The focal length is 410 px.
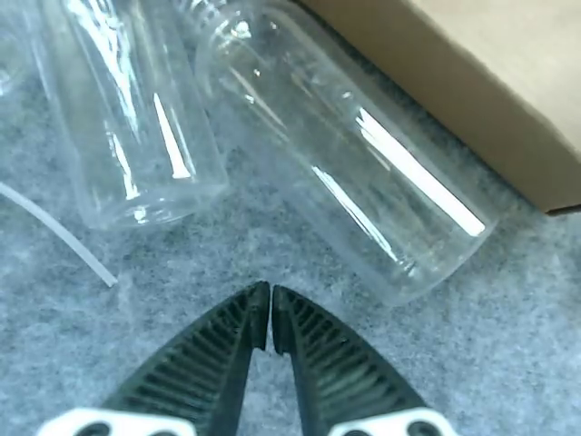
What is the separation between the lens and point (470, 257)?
0.14m

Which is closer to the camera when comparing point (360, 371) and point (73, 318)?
point (360, 371)

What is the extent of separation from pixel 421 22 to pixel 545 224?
0.08m

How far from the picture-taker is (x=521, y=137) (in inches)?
4.70

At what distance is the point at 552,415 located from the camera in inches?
5.22

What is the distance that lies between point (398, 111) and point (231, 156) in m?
0.06

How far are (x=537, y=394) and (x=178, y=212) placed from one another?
0.13 m

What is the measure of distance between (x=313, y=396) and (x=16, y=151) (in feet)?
0.41

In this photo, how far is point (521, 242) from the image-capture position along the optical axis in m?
0.14

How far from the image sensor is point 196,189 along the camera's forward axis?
0.14m

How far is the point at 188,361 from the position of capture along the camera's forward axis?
0.09 metres

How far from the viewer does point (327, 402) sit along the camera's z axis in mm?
81

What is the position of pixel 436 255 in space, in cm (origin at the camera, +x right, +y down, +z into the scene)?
(4.5, 1.2, 13.6)

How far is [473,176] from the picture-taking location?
0.14m

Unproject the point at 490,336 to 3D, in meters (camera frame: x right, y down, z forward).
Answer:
(0.062, 0.038, 0.134)

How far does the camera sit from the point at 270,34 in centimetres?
14.2

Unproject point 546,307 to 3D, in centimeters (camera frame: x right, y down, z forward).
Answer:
(8.1, 2.9, 13.6)

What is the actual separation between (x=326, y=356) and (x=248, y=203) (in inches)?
2.36

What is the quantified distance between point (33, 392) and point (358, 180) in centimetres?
12.3

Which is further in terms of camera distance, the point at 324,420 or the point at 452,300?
the point at 452,300
